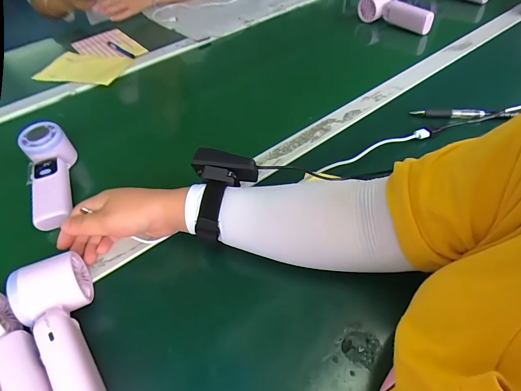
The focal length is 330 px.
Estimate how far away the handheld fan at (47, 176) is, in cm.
43.2
